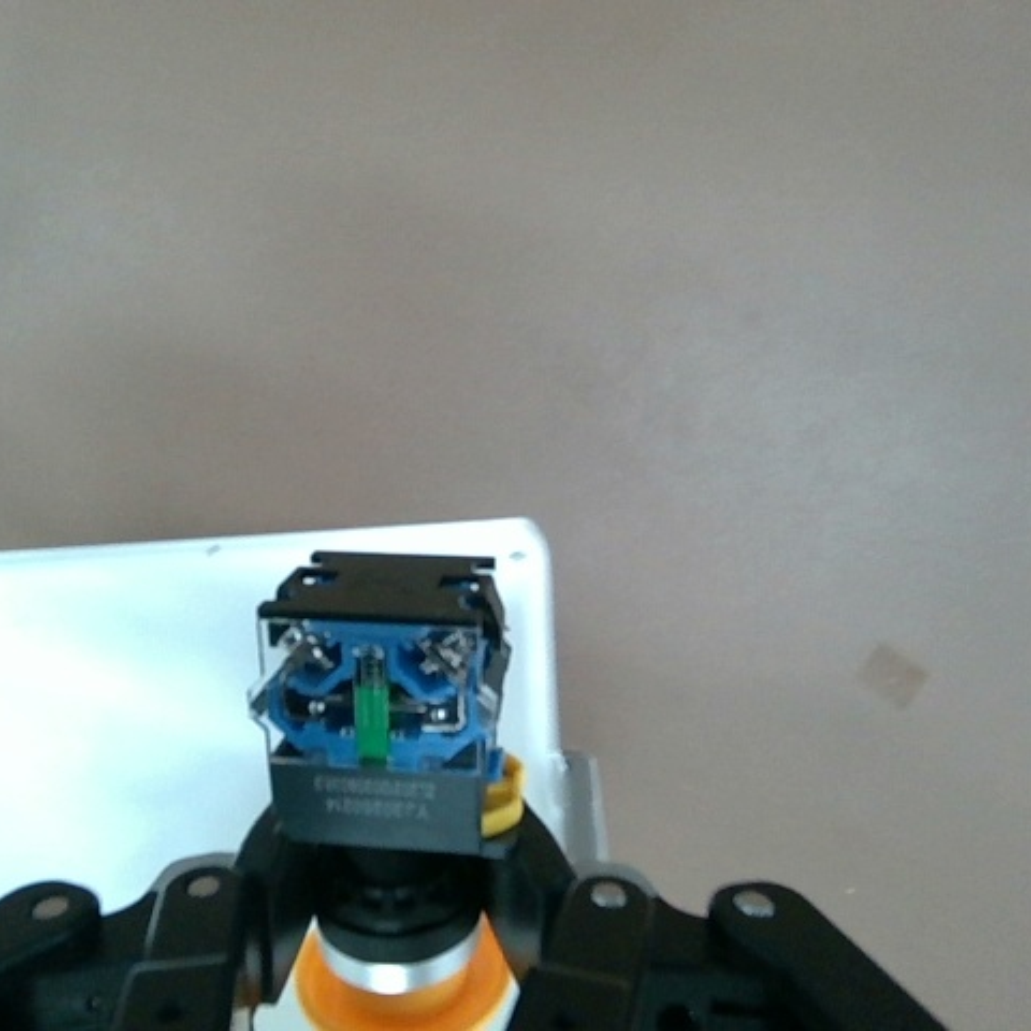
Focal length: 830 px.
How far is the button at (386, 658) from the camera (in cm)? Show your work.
Physical span ≈ 4.6 cm
Opposite edges: (386, 555), (386, 847)
Span in pixels = 847 − 555 = 292 px
Distance from the camera = focal length × physical span ÷ span in pixels = 830 × 4.6 ÷ 292 = 13.1 cm
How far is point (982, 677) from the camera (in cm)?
42.3
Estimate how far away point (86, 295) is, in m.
0.48
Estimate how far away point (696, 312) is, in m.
0.44
